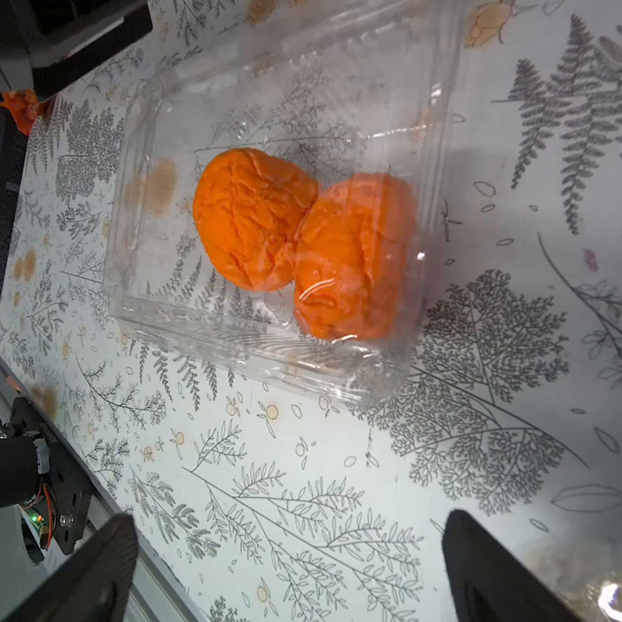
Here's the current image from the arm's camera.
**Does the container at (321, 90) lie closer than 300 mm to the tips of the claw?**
yes

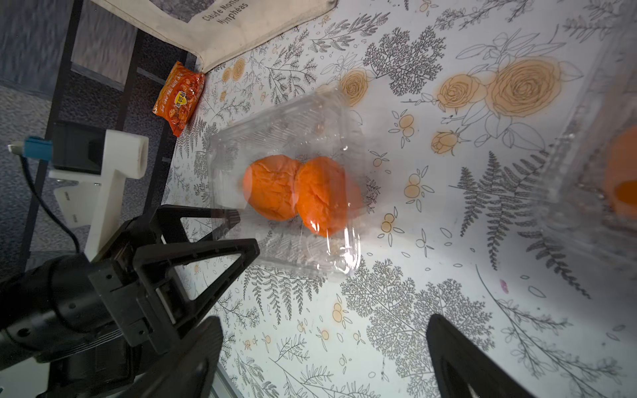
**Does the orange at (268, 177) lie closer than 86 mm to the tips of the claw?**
no

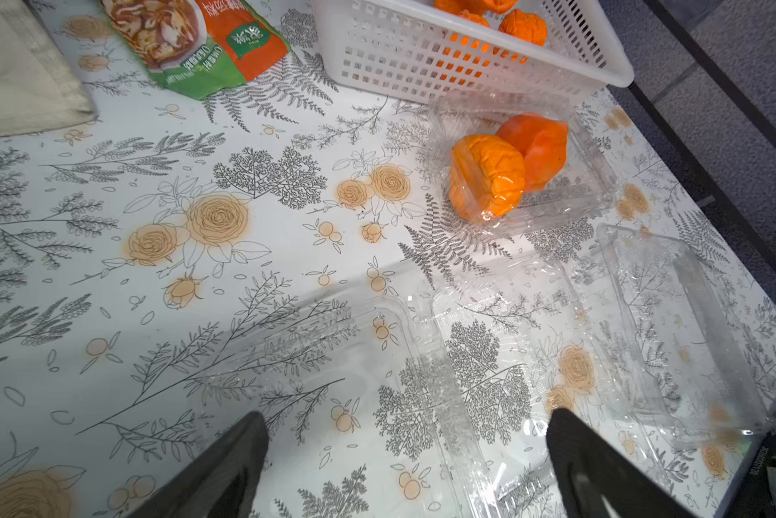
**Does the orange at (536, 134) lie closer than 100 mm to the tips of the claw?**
no

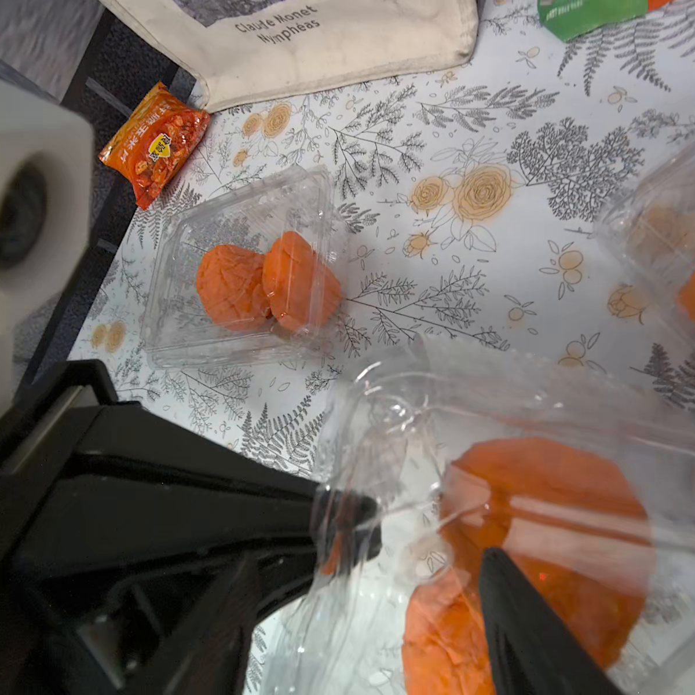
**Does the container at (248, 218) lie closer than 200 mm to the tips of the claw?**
no

